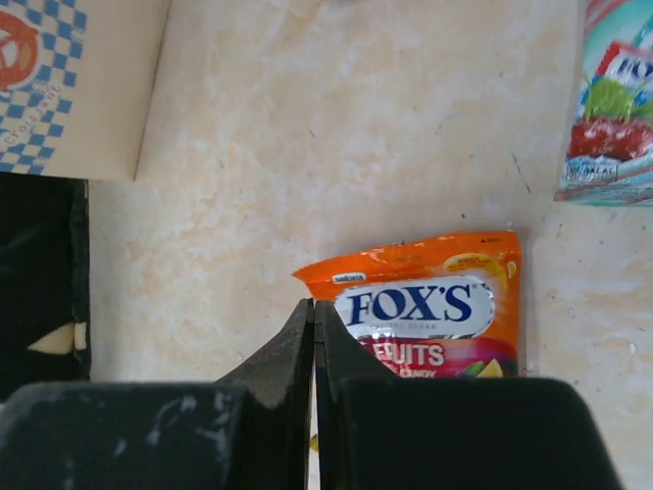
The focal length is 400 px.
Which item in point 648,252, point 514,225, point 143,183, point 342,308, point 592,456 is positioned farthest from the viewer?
point 143,183

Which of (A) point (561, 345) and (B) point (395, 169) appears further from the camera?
(B) point (395, 169)

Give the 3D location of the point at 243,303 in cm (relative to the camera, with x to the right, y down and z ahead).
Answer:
(-7.5, 5.0, 36.1)

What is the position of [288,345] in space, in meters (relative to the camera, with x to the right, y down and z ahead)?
(-0.009, 0.023, 0.094)

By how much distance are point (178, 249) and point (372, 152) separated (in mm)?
243

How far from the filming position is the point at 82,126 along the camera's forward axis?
0.376m

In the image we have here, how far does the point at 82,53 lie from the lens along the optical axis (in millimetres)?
350

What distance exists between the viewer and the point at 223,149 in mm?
369

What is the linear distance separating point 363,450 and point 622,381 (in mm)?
228

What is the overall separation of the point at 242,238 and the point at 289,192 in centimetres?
6.8

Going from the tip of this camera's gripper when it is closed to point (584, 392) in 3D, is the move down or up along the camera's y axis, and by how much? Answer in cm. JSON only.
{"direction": "down", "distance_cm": 5.6}

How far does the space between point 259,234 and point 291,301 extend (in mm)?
65

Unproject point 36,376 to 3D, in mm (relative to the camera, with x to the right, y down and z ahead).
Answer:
(-363, 160, 495)

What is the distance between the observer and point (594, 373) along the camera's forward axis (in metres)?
0.206

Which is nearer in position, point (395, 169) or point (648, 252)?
point (648, 252)

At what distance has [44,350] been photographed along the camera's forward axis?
496 millimetres

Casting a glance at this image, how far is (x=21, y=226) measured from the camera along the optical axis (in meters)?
0.474

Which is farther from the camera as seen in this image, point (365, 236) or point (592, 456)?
point (365, 236)

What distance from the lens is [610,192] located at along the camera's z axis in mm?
188

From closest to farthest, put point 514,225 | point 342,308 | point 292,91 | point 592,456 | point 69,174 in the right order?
point 592,456
point 514,225
point 342,308
point 292,91
point 69,174

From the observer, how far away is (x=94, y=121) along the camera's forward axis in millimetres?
386

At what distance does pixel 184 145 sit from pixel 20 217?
241 mm

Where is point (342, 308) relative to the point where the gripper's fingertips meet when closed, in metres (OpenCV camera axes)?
(0.014, 0.018, 0.105)

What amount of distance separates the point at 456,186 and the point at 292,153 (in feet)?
0.448

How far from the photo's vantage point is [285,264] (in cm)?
33.0

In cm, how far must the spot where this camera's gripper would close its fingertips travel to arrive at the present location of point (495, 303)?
11.6

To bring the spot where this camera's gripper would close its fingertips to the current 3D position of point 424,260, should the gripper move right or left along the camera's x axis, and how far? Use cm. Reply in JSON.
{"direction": "right", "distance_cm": 6.2}
